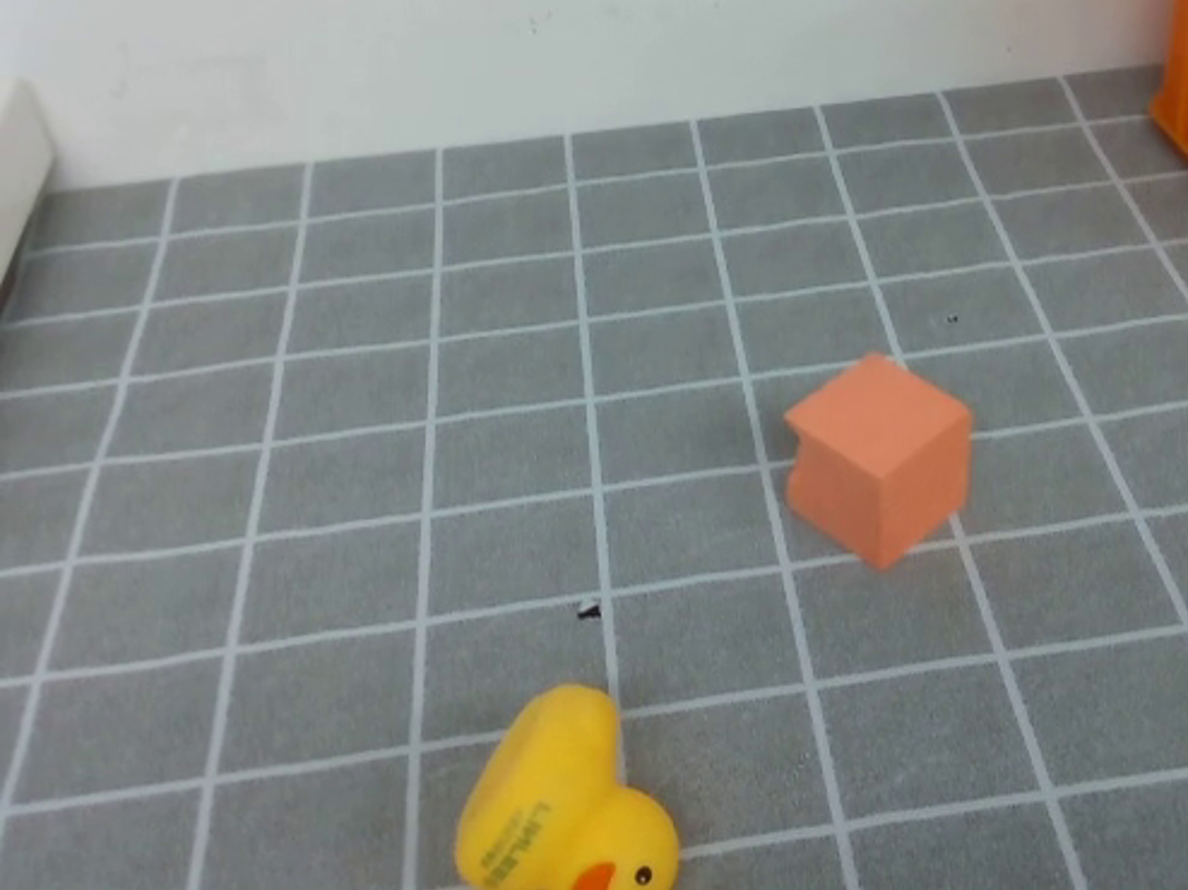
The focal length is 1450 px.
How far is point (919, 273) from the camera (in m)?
0.49
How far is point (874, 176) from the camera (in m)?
0.54
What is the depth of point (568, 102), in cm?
57.0
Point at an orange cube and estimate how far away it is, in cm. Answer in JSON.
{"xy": [878, 458], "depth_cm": 37.4}
